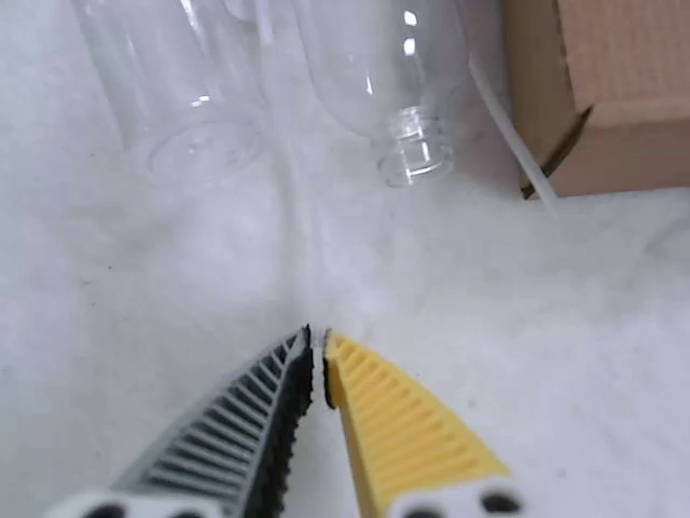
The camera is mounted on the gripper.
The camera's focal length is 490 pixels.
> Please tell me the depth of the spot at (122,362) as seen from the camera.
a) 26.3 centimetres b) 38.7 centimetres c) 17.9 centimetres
c
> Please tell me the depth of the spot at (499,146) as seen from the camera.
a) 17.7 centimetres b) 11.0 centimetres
a
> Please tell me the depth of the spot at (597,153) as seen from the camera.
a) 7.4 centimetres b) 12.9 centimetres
b
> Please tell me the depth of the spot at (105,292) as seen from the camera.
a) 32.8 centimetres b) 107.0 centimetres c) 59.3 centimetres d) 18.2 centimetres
d
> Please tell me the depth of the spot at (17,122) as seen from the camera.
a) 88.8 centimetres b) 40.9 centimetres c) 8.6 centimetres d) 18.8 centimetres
d
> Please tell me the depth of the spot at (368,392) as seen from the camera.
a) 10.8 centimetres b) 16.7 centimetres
a
